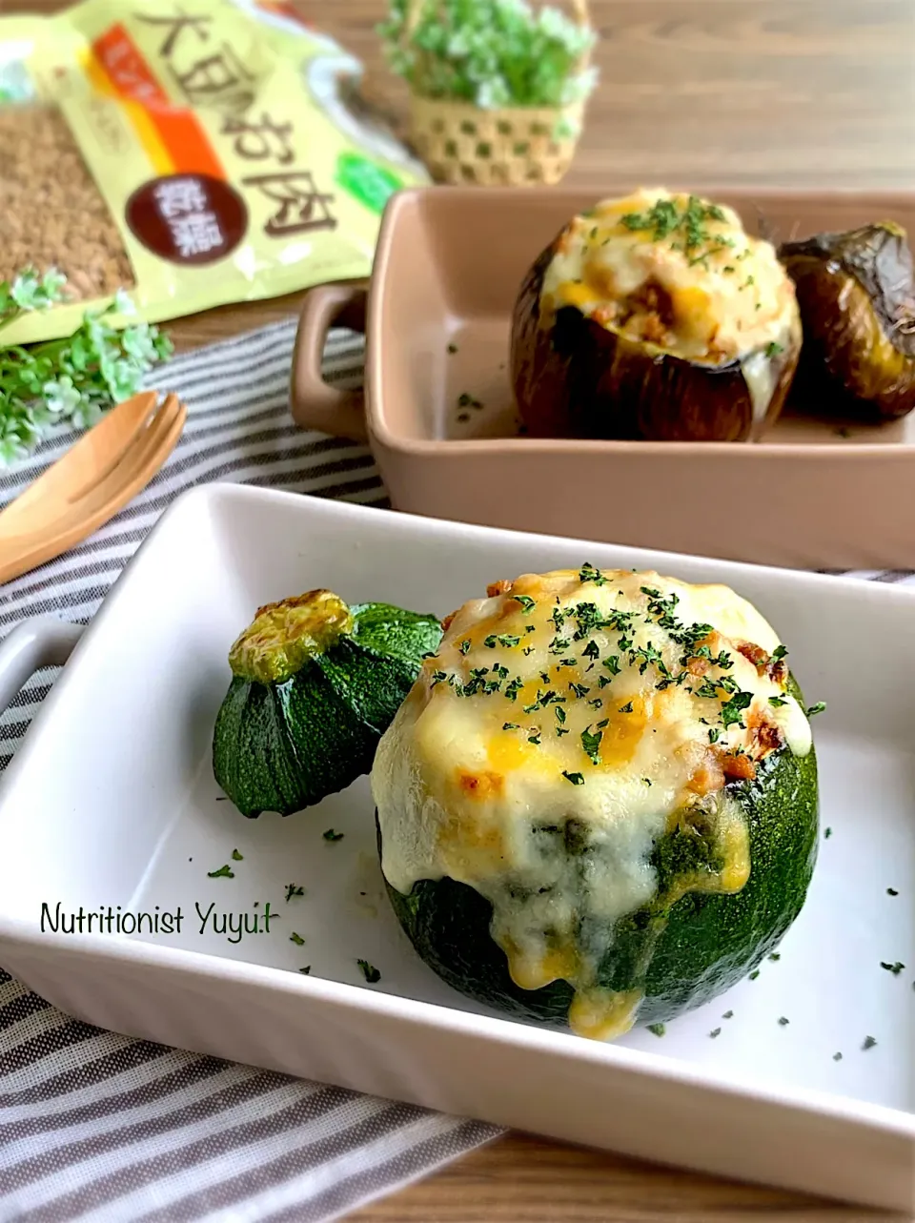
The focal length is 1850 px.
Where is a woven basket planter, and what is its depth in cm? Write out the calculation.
Position in the image: (495, 142)
Endpoints: (410, 137), (575, 147)
Span in pixels = √((575 - 410)² + (147 - 137)²) = 165 px
Actual span ≈ 6.2 cm
Distance = focal length · actual span / span in pixels = 1850 · 6.2 / 165 = 69.5 cm
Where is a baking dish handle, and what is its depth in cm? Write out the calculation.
Position in the image: (311, 356)
Endpoints: (324, 432), (331, 284)
Span in pixels = √((331 - 324)² + (432 - 284)²) = 148 px
Actual span ≈ 4.5 cm
Distance = focal length · actual span / span in pixels = 1850 · 4.5 / 148 = 56.2 cm
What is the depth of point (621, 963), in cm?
41.2
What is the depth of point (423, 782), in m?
0.416
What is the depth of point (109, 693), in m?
0.460
